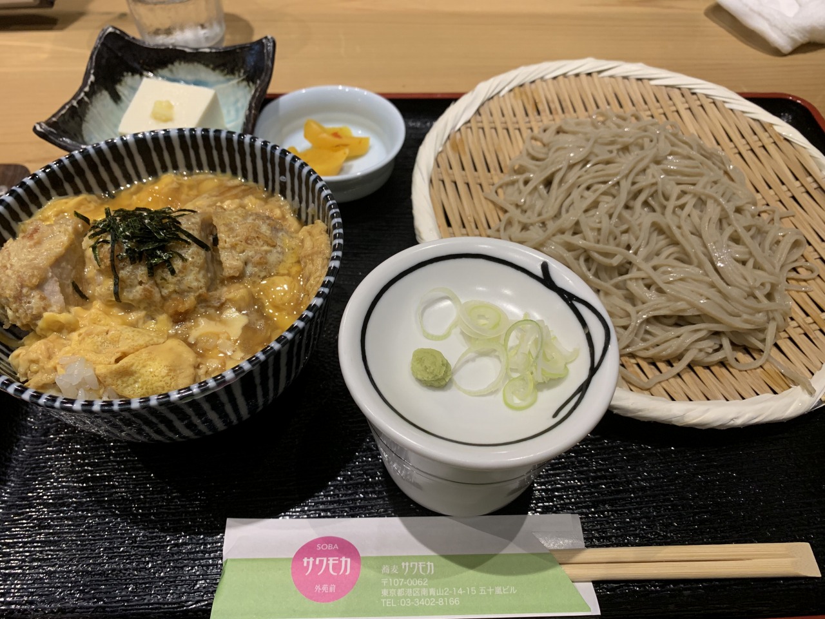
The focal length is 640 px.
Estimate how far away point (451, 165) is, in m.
0.317
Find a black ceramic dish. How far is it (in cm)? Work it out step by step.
Pixel: (165, 64)
Edge pixels: (35, 124), (274, 62)
Apparent span = √((274 − 35)² + (124 − 62)²) = 247 px
Physical span ≈ 13.0 cm
Depth = focal length × physical span / apparent span = 640 × 13.0 / 247 = 33.7 cm
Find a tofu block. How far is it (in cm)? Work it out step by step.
Pixel: (171, 108)
Edge pixels: (126, 109), (220, 106)
Apparent span = √((220 − 126)² + (109 − 106)²) = 94 px
Physical span ≈ 4.6 cm
Depth = focal length × physical span / apparent span = 640 × 4.6 / 94 = 31.3 cm
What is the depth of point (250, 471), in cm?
22.8
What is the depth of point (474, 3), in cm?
46.4
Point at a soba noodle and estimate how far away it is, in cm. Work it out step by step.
Pixel: (659, 239)
Edge pixels: (528, 143), (807, 380)
Apparent span = √((807 − 528)² + (380 − 143)²) = 366 px
Physical span ≈ 17.2 cm
Depth = focal length × physical span / apparent span = 640 × 17.2 / 366 = 30.1 cm
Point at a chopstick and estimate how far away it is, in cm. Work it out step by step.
Pixel: (689, 562)
Edge pixels: (560, 565), (815, 560)
Apparent span = √((815 − 560)² + (565 − 560)²) = 255 px
Physical span ≈ 8.4 cm
Depth = focal length × physical span / apparent span = 640 × 8.4 / 255 = 21.1 cm
